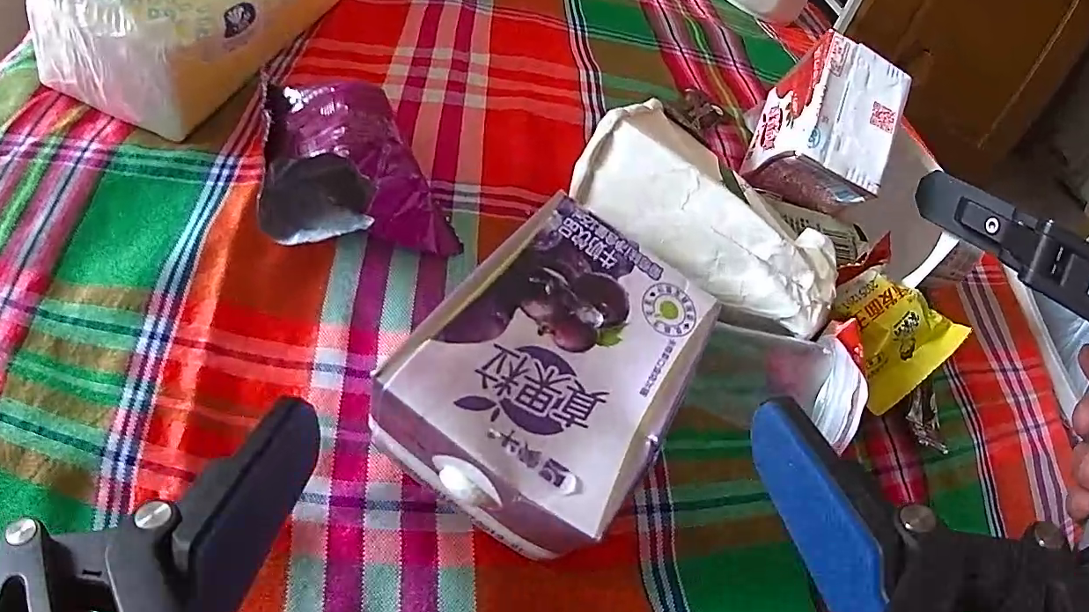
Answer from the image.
- Looking at the picture, what's the actual width of the purple drink carton (metres)?
- Around 0.051 metres
- So how far away from us is the yellow snack packet in this picture (metres)?
- Around 0.151 metres
- Report the depth value at the purple drink carton. (in metres)
- Around 0.100 metres
- Compute the depth of the purple wrapper in camera coordinates. (in metres)
- Around 0.130 metres
- How far are the purple drink carton at <533, 397> and the purple wrapper at <342, 171> from each other (metres)?
- Around 0.074 metres
